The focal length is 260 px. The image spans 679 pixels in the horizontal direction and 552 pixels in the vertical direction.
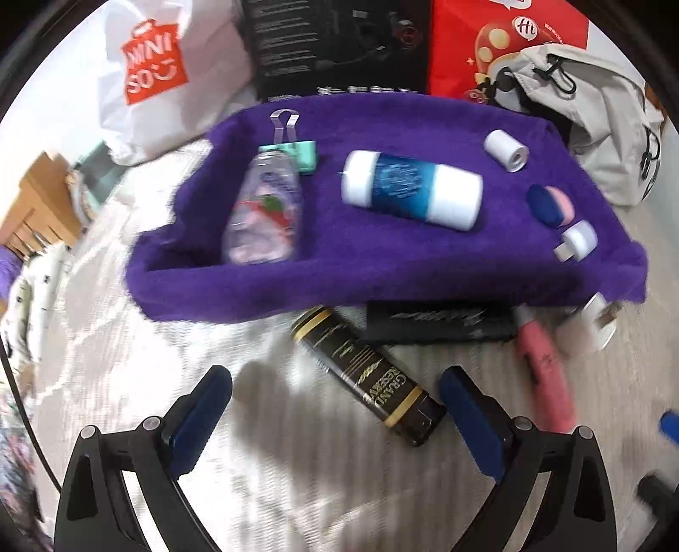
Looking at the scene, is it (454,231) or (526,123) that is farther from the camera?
(526,123)

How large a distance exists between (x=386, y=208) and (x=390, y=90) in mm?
224

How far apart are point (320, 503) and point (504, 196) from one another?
0.734 ft

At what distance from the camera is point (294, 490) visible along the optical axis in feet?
0.296

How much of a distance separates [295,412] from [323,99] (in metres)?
0.250

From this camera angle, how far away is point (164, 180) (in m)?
0.222

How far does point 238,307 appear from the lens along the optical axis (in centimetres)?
11.4

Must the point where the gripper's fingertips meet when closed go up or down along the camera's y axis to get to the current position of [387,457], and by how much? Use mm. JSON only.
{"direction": "down", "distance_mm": 36}

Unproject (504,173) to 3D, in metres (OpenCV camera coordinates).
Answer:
(0.143, -0.102, 0.169)

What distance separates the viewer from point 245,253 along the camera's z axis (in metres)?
0.124

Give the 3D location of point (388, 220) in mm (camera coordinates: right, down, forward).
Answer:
(32, -44, 150)

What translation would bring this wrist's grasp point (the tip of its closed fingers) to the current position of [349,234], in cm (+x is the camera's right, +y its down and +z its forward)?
(0.9, -7.0, 1.7)

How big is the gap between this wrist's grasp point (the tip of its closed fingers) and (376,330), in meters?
0.034

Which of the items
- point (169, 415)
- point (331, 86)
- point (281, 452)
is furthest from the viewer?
point (331, 86)

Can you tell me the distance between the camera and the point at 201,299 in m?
0.108

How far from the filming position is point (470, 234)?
14.1 centimetres

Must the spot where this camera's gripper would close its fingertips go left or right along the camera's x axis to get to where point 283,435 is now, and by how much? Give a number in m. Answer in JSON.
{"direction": "left", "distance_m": 0.023}

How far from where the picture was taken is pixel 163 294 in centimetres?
10.8

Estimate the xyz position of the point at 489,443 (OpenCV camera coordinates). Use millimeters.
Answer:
(49, 47, 62)

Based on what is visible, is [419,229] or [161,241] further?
[419,229]

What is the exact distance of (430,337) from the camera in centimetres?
10.5

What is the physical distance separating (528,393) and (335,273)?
0.373ft

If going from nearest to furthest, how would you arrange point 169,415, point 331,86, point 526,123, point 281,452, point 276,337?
point 169,415 < point 281,452 < point 276,337 < point 526,123 < point 331,86

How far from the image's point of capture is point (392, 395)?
10.1cm

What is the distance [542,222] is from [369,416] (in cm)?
17.8

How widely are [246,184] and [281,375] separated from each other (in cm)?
10.2

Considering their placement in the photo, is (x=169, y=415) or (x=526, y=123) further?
(x=526, y=123)
